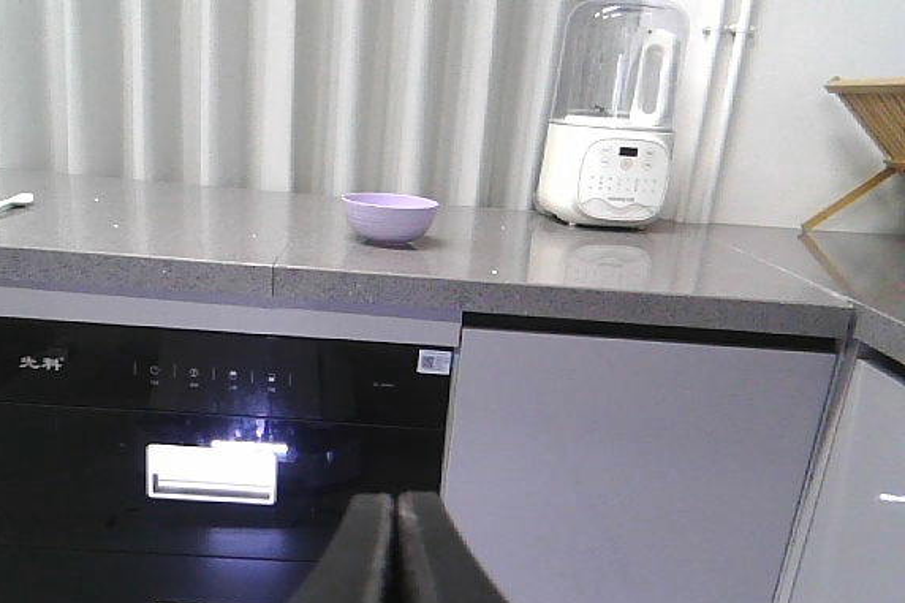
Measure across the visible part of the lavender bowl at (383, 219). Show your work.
Physical size ≈ 11.5 cm
Edges: (347, 219), (432, 219)
Apparent size = 432 − 347 = 85 px
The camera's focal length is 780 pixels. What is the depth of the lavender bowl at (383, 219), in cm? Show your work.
Distance from the camera = focal length × physical size / apparent size = 780 × 11.5 / 85 = 105.5 cm
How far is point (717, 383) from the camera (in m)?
0.975
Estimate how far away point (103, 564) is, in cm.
105.7
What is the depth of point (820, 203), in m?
1.535
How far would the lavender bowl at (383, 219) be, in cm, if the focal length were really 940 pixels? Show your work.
Distance from the camera = focal length × physical size / apparent size = 940 × 11.5 / 85 = 127.2 cm
